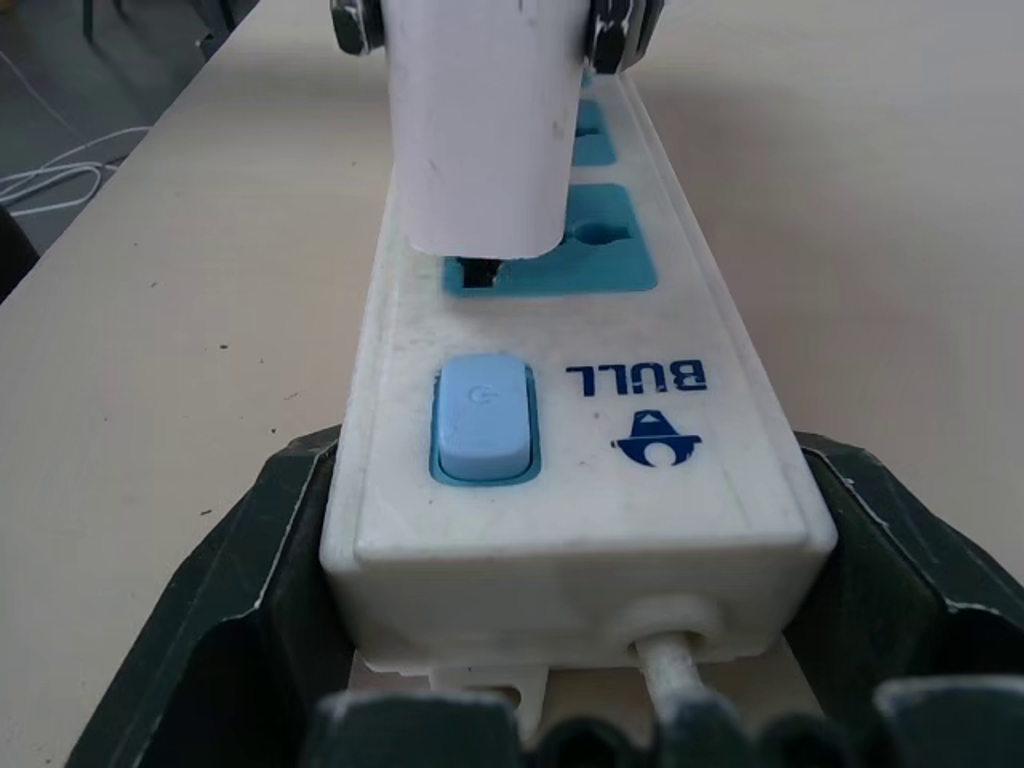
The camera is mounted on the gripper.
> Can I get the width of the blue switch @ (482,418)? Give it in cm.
About 1.2 centimetres
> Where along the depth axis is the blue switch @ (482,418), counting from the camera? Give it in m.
About 0.073 metres
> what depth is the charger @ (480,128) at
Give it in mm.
About 74 millimetres
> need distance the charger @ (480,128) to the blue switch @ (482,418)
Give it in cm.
About 3.4 centimetres
